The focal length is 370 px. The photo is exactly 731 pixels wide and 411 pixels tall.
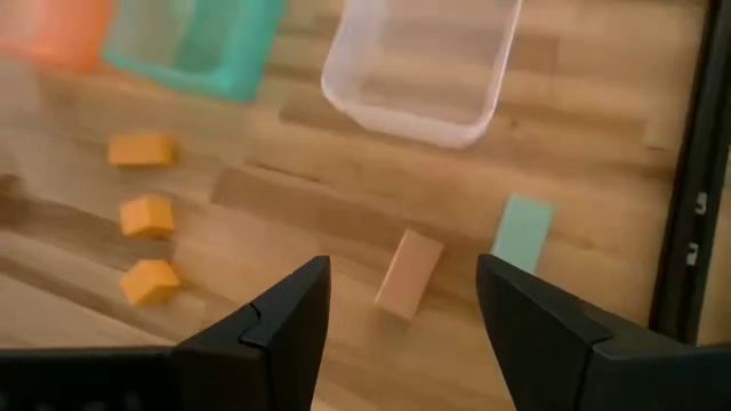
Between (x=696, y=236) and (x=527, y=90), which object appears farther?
(x=527, y=90)

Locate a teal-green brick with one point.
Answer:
[522, 232]

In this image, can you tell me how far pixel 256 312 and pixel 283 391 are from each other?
0.049 feet

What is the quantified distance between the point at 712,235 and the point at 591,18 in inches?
7.60

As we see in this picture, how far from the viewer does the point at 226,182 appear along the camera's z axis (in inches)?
13.91

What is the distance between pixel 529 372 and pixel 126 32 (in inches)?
16.42

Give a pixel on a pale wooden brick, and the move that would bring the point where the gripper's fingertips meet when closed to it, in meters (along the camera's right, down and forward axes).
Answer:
(408, 274), offset (0.017, 0.033, 0.175)

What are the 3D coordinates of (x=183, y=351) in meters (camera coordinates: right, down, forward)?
(-0.019, 0.014, 0.037)

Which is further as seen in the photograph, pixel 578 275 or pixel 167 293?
pixel 167 293

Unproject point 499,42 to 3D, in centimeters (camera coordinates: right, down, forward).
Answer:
(11.1, -14.4, 32.1)

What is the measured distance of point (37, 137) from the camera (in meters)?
0.41

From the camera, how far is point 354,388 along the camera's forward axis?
301mm

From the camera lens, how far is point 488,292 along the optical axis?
97 millimetres

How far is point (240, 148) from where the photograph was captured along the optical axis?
35.6 centimetres

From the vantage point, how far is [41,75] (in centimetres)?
42.3

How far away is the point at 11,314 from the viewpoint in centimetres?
37.9

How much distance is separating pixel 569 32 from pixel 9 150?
0.59m

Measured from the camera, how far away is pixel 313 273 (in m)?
0.09
